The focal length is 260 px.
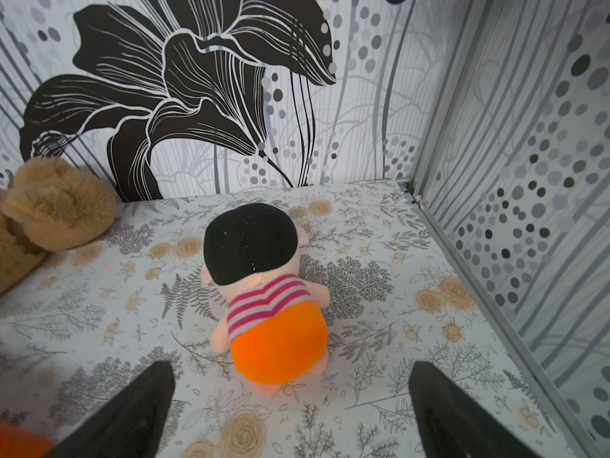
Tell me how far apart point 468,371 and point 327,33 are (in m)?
0.397

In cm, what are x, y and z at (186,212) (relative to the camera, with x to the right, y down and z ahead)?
(-19.9, -2.5, 41.7)

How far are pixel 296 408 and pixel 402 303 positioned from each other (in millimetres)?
160

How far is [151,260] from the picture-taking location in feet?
1.138

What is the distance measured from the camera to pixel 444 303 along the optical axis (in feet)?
1.021

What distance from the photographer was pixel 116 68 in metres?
0.327

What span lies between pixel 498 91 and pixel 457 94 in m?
0.063

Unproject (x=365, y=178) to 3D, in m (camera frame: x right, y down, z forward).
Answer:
(0.110, -0.087, 0.480)

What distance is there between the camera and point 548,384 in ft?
0.870

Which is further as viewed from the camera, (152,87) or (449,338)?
(152,87)

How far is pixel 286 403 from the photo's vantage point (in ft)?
0.784

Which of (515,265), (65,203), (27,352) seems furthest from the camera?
(515,265)

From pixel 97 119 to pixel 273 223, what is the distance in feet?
1.041

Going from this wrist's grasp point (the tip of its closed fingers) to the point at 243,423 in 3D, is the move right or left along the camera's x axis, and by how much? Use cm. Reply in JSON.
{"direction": "left", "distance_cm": 5.1}

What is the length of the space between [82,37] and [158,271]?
287 millimetres

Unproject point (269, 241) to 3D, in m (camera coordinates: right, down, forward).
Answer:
(-0.038, 0.013, 0.271)

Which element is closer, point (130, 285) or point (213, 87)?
point (130, 285)

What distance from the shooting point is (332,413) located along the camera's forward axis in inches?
9.24

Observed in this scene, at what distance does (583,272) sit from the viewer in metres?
0.274

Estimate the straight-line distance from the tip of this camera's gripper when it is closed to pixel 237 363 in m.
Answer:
0.155

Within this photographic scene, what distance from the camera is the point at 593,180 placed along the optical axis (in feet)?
0.840

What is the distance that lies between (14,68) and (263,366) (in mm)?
470

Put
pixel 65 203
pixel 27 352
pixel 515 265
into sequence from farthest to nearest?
pixel 515 265
pixel 65 203
pixel 27 352

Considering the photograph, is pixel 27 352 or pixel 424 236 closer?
pixel 27 352

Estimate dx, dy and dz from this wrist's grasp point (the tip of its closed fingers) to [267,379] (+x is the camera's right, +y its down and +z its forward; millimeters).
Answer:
(-29, 73, 129)

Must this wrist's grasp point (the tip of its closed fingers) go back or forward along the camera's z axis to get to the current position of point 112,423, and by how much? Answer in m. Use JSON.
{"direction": "back", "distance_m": 0.033}

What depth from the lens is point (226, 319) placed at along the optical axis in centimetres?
25.2
